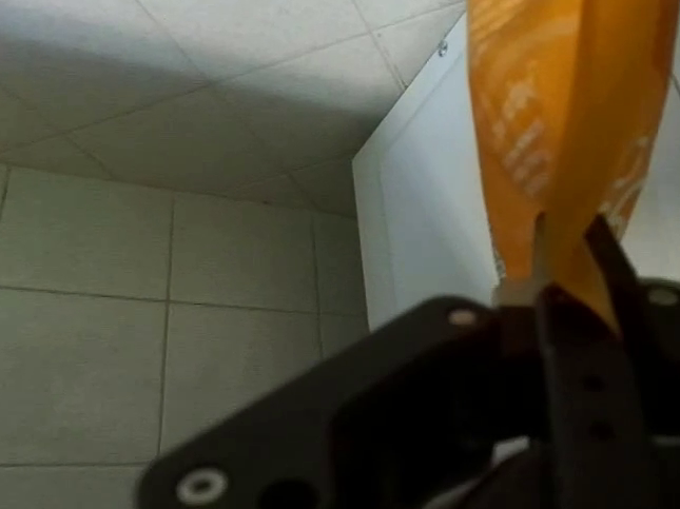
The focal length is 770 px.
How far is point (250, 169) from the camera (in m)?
0.570
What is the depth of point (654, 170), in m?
0.291
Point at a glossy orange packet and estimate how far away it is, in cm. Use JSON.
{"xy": [533, 14], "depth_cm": 14.3}
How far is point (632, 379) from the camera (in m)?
0.098
